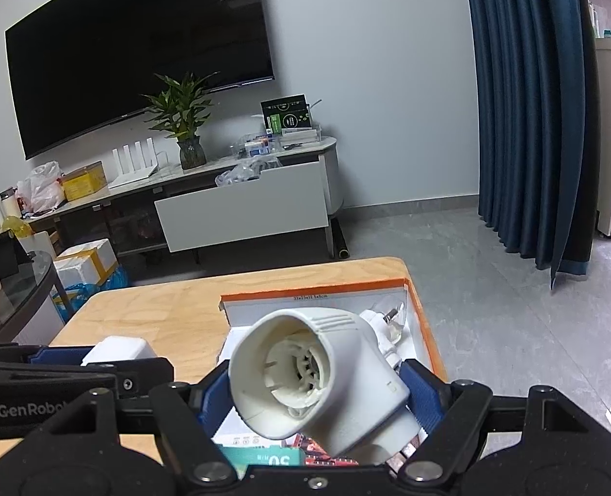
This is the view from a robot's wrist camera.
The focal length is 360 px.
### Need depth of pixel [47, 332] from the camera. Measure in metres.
about 0.650 m

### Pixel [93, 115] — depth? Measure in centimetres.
about 144.7 cm

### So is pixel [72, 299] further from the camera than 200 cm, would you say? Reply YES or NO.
NO

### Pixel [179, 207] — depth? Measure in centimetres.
about 123.2 cm

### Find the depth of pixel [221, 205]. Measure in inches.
about 48.7 in

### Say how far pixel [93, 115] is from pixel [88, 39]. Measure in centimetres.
about 39.6 cm

